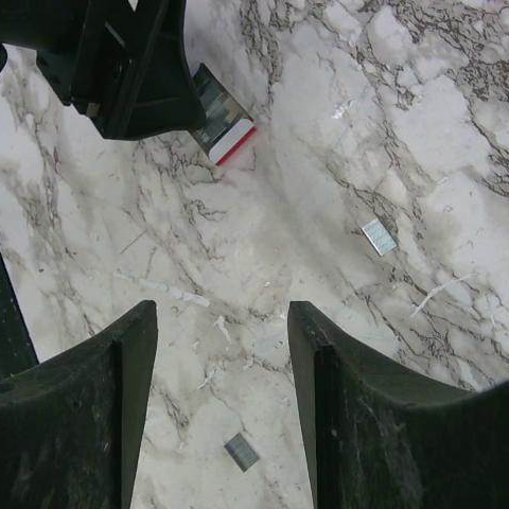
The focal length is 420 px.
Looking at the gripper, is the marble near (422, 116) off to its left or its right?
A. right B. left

A

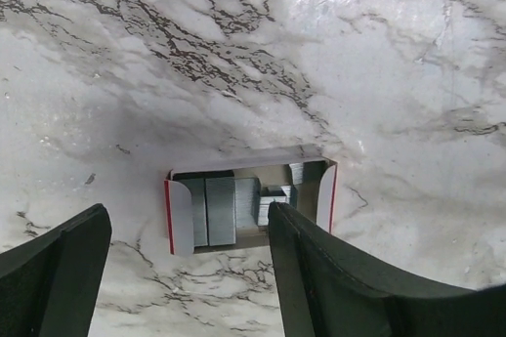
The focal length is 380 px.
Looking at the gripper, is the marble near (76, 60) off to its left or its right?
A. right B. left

B

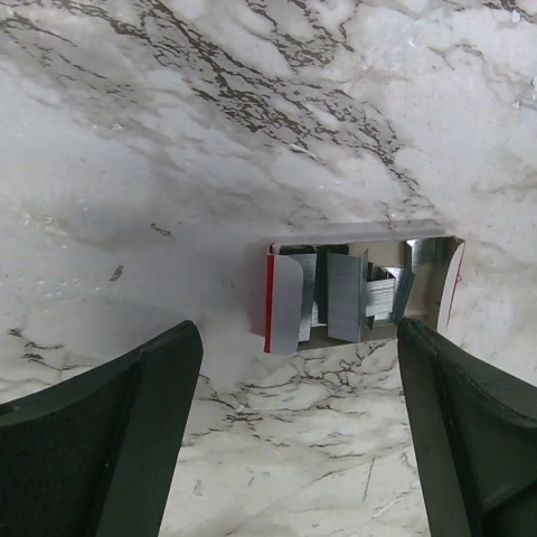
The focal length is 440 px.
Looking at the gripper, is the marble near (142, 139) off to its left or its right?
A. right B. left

B

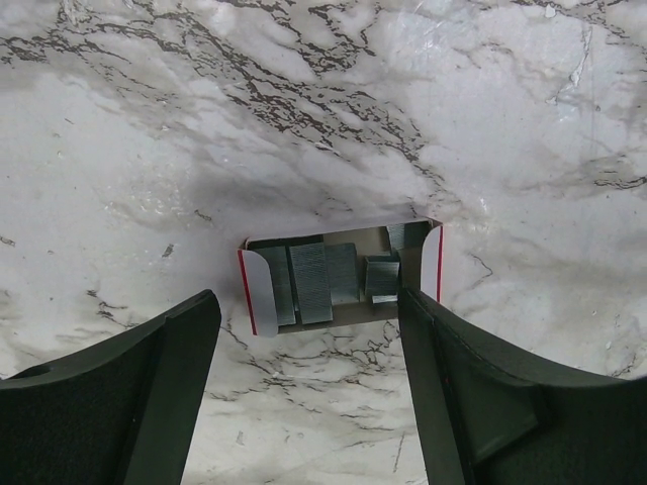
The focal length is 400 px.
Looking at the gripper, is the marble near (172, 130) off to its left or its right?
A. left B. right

A

